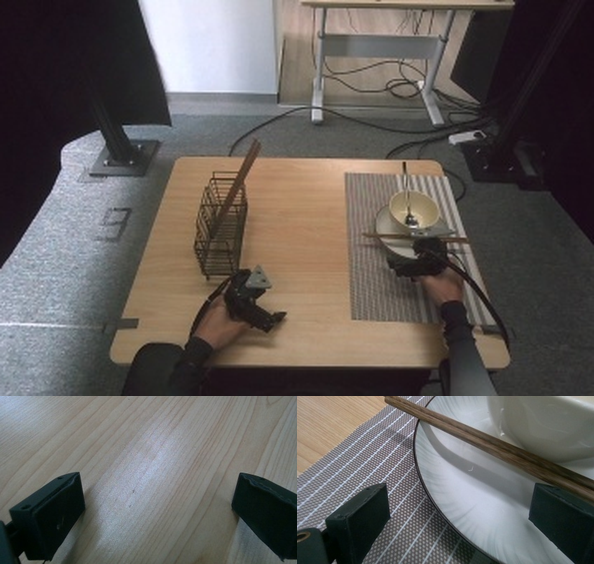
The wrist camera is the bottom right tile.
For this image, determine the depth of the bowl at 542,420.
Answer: 2.7 in.
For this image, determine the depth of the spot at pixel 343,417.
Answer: 6.4 in.
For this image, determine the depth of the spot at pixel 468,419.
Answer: 5.7 in.
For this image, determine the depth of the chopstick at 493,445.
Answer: 3.8 in.
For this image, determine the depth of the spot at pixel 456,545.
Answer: 4.0 in.
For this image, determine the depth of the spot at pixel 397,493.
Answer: 4.7 in.
